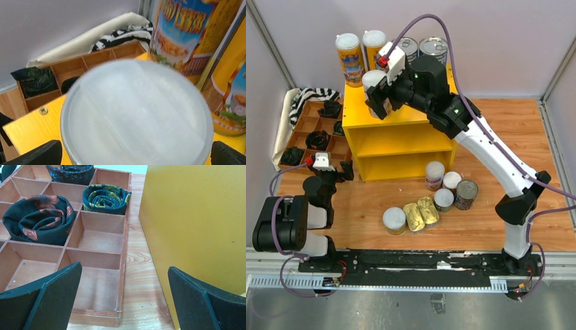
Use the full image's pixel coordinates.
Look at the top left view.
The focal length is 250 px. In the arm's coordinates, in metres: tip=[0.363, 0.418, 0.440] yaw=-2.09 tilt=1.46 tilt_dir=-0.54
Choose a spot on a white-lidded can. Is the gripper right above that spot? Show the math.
White-lidded can: at (135, 136)
Spot straight below the gripper: (135, 147)
Offset right in the picture ≈ -0.004 m
Offset up in the picture ≈ -0.016 m, after correcting for the viewing angle (in raw pixels, the point is above the landing spot)
Picture right, in the arm's axes = (cos(yaw), sin(yaw)) = (cos(-2.09), sin(-2.09)) = (-0.496, -0.868)
Picture up, in the arm's axes = (-sin(yaw), cos(yaw)) = (0.868, -0.496)
Move = offset right × picture right + offset up × picture up = -0.004 × (-0.496, -0.868) + (-0.016) × (0.868, -0.496) = (-0.012, 0.011) m
Goal = tip + move = (0.363, 0.418) + (-0.012, 0.011) = (0.351, 0.429) m
Length of the move = √((-0.012)² + 0.011²) = 0.016 m
Lined up (within 0.02 m)? 0.016 < 0.02, so yes
